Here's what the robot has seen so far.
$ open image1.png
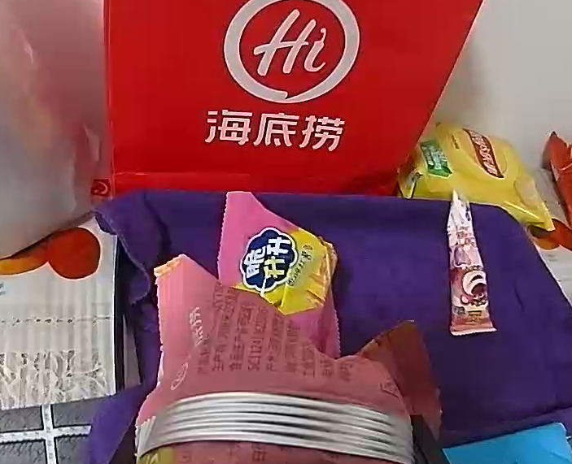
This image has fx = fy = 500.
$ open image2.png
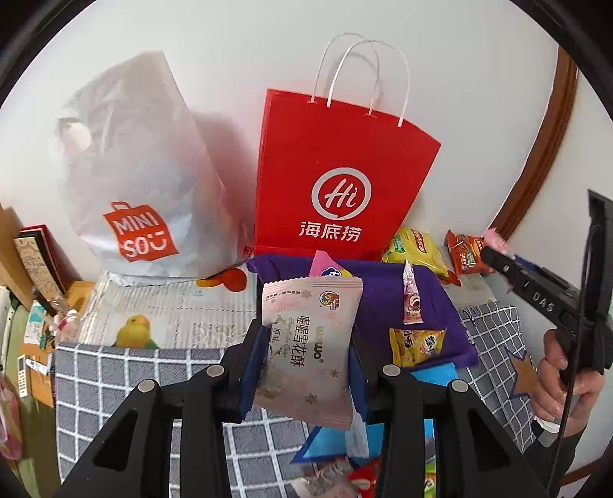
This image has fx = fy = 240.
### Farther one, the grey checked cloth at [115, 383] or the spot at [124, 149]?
The grey checked cloth at [115, 383]

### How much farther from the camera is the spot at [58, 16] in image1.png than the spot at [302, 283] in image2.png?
21.5 centimeters

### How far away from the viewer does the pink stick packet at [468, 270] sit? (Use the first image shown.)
Around 36.3 centimeters

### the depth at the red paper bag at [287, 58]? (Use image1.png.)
Around 29.7 centimeters

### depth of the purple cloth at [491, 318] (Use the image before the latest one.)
Around 36.5 centimeters

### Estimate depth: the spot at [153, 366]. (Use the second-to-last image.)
Around 27.7 centimeters

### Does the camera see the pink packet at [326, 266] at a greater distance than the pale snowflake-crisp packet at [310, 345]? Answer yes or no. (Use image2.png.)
Yes

